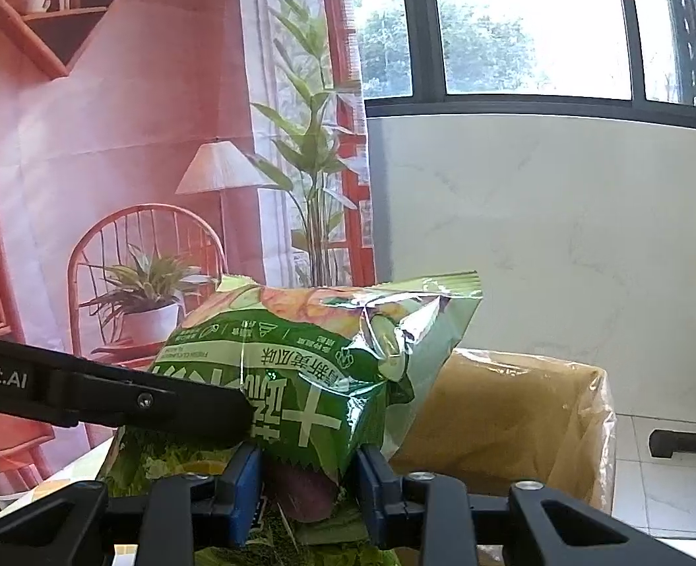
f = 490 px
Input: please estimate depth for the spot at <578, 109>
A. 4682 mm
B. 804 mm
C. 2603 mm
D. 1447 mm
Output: D. 1447 mm
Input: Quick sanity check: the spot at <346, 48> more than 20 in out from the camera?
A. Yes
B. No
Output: A. Yes
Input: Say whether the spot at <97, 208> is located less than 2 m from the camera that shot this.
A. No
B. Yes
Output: B. Yes
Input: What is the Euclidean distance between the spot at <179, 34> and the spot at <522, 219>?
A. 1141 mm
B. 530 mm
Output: A. 1141 mm
